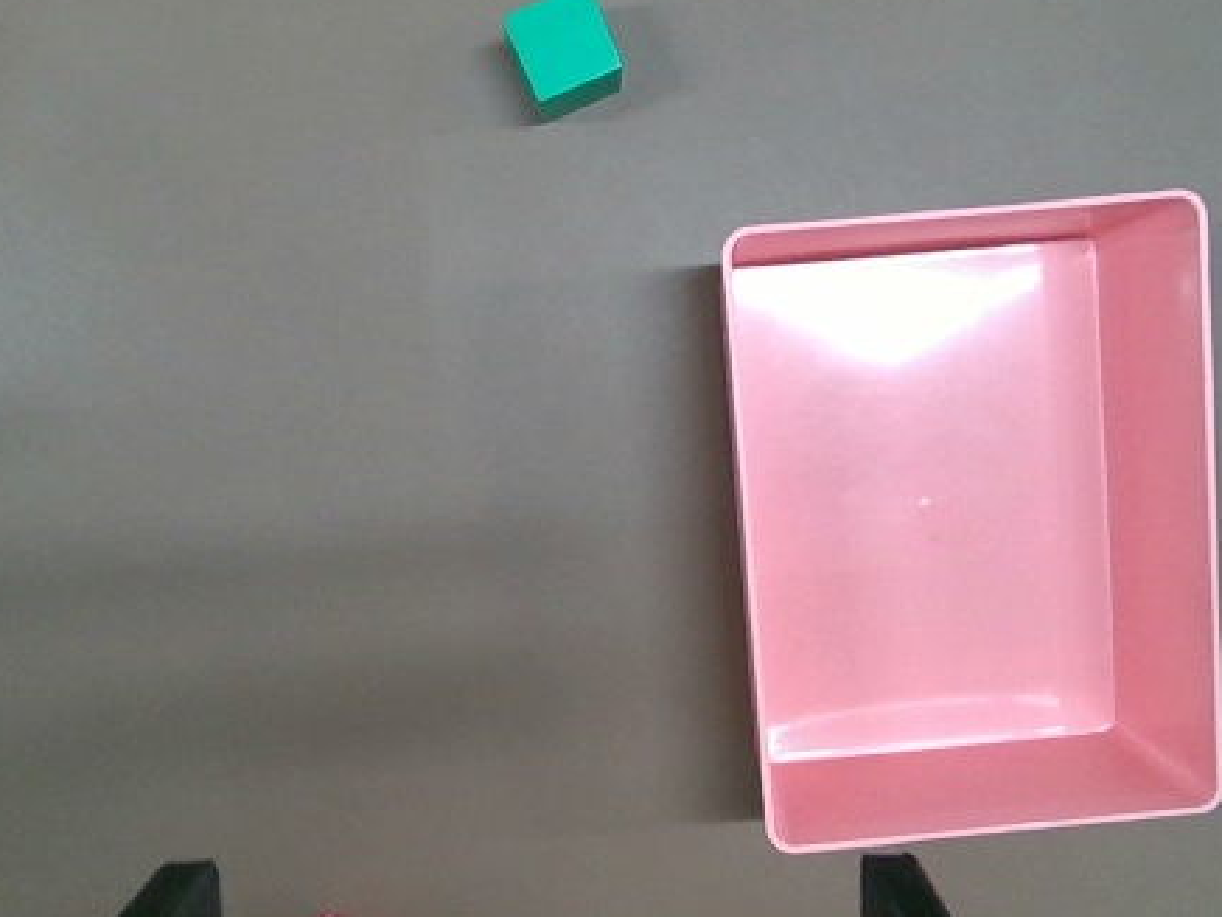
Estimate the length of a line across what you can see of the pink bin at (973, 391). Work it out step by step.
True span ~ 25.0 cm
Opposite edges: (744, 541), (1213, 502)
Apparent span = sqrt((1213 - 744)**2 + (541 - 502)**2) = 471 px
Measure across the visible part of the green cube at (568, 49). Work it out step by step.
True span ~ 4.8 cm
Opposite edges: (523, 68), (609, 33)
Apparent span = sqrt((609 - 523)**2 + (68 - 33)**2) = 93 px
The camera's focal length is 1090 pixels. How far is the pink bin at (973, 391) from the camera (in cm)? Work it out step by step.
Distance from the camera = focal length * true span / apparent span = 1090 * 25.0 / 471 = 57.9 cm
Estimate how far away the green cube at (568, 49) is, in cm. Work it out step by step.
Distance from the camera = focal length * true span / apparent span = 1090 * 4.8 / 93 = 56.3 cm
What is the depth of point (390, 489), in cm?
63.9
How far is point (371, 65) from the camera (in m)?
0.612
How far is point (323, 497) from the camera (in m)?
0.639
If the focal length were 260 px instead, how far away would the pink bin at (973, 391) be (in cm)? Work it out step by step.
Distance from the camera = focal length * true span / apparent span = 260 * 25.0 / 471 = 13.8 cm
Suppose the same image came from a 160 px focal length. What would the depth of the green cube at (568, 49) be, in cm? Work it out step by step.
Distance from the camera = focal length * true span / apparent span = 160 * 4.8 / 93 = 8.3 cm
